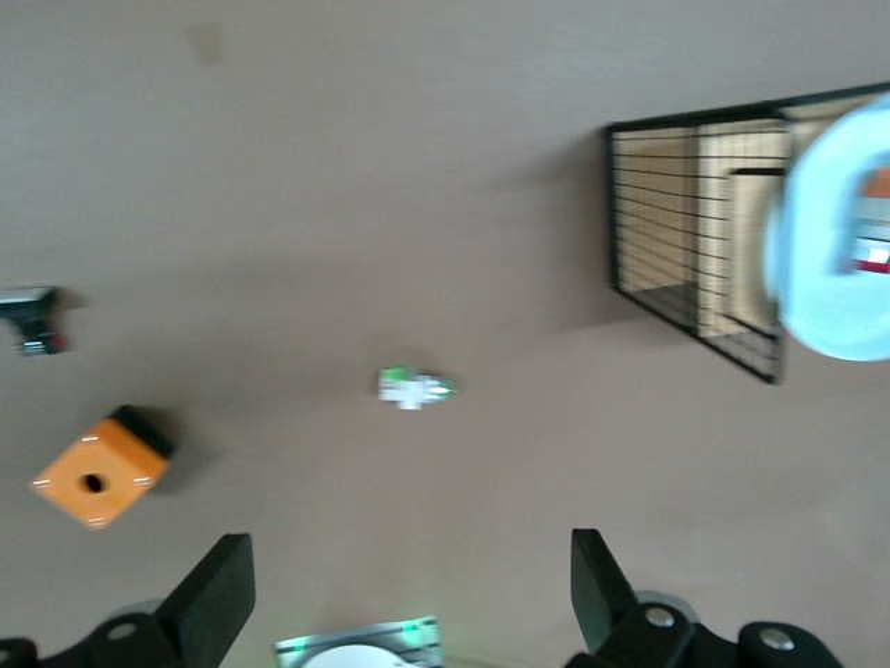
**Question:** Looking at the picture, what's the actual width of the orange block located at <99, 471> (m)? Digits only.
**Answer:** 0.074

**Question:** Along the viewing direction, how far away is the plate located at <828, 279> (m)? Digits only.
**Answer:** 0.393

